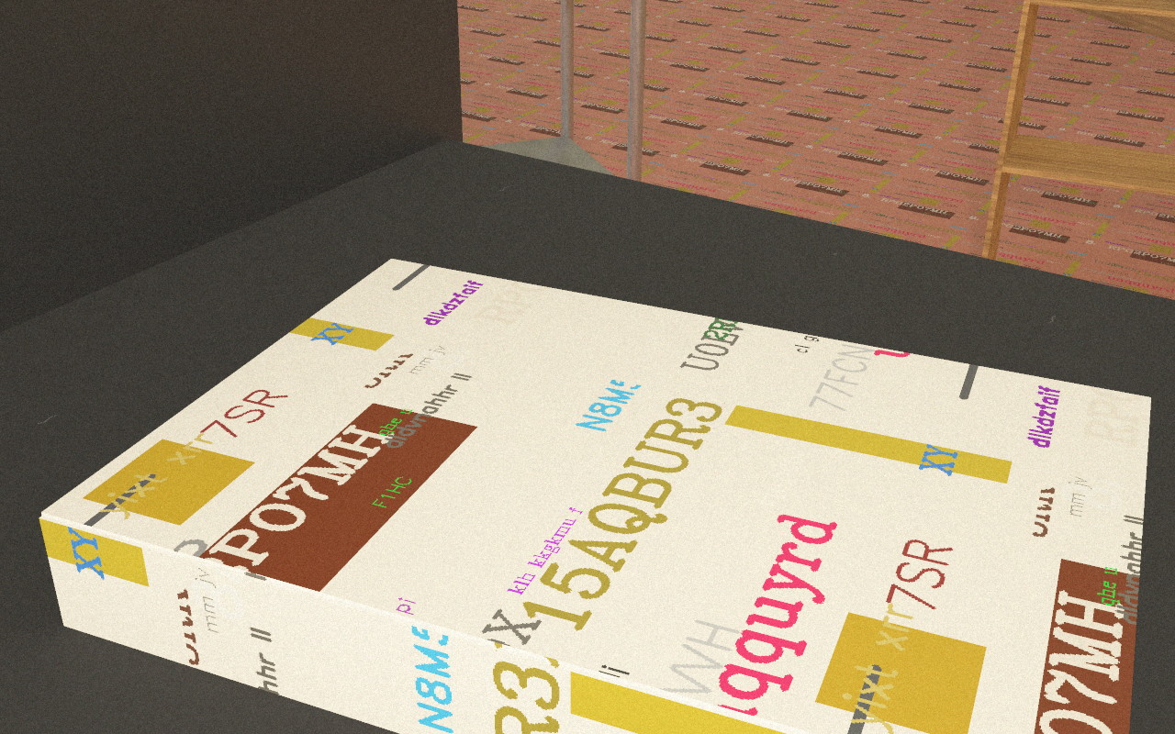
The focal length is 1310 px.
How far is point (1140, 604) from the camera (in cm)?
33.6
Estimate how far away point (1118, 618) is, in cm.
27.8
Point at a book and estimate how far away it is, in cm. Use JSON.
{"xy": [623, 526], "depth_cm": 30.7}
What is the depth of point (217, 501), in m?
0.31
